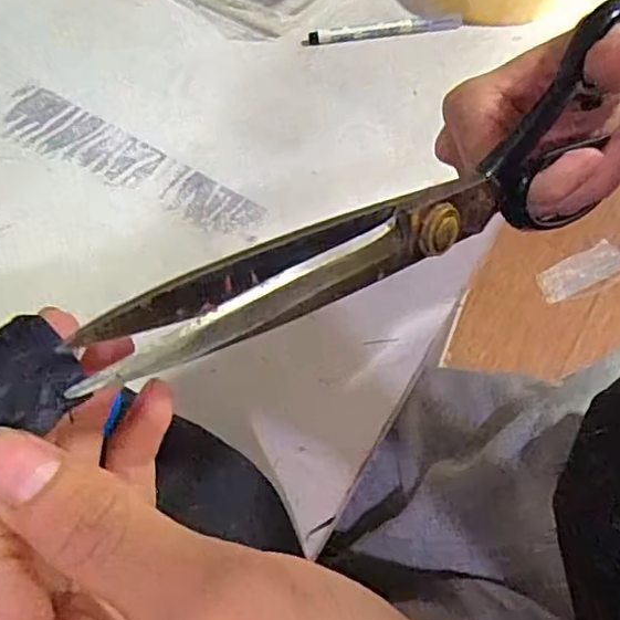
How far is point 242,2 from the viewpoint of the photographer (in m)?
0.589

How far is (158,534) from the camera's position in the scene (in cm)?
12.7

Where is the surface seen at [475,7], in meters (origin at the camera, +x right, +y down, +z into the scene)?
(0.149, -0.272, 0.580)

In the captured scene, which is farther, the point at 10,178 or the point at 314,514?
the point at 10,178

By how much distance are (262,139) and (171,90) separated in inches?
3.78

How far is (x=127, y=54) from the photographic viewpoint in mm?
563

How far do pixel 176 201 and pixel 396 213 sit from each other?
1.005ft

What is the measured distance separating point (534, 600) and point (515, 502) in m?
0.054

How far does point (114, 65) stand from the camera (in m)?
0.552

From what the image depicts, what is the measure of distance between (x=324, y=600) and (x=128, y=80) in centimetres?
50.2

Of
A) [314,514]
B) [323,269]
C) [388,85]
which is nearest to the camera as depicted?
[323,269]

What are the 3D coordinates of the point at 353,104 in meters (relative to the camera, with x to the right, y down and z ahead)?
(0.035, -0.169, 0.537)

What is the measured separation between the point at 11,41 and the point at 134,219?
0.767 feet

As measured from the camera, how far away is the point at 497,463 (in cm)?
42.8

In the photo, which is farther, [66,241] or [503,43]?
[503,43]

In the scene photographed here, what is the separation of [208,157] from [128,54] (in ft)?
0.490

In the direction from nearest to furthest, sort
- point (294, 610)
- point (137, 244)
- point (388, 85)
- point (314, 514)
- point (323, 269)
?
point (294, 610) → point (323, 269) → point (314, 514) → point (137, 244) → point (388, 85)

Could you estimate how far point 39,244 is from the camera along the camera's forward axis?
1.481ft

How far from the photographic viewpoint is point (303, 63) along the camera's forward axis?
56.2 cm

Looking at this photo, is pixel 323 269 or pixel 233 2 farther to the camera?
pixel 233 2

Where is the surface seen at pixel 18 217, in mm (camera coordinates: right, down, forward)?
(-204, -65, 463)

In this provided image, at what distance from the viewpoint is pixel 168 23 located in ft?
1.945

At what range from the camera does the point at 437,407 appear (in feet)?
1.558
